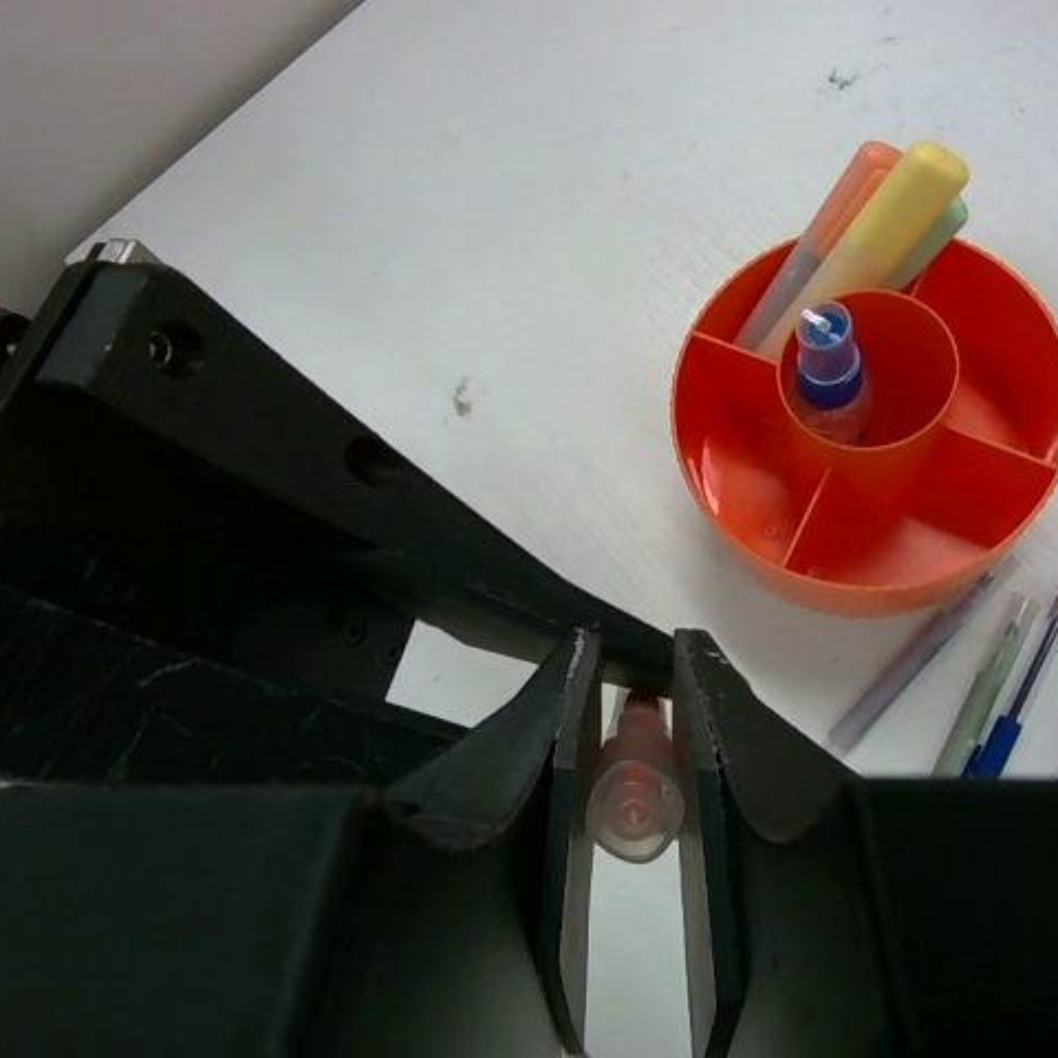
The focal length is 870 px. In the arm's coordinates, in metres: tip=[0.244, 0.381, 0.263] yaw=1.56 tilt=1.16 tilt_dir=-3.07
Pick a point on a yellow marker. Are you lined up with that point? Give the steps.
Yellow marker: pixel (929, 177)
Going straight down, the gripper lands at: (758, 735)
Error right in the picture ≈ 0.076 m
Error up in the picture ≈ 0.170 m
Picture right, in the arm's axes = (cos(yaw), sin(yaw)) = (cos(1.56), sin(1.56)) = (0.011, 1.000)
Picture up, in the arm's axes = (-sin(yaw), cos(yaw)) = (-1.000, 0.011)
Move = error right * picture right + error up * picture up = 0.076 * (0.011, 1.000) + 0.170 * (-1.000, 0.011) = (-0.169, 0.078) m
Goal = tip + move = (0.244, 0.381) + (-0.169, 0.078) = (0.075, 0.459) m
Distance to move = sqrt((-0.169)^2 + 0.078^2) = 0.186 m
Lined up (within 0.02 m)? 0.186 >= 0.02, so no
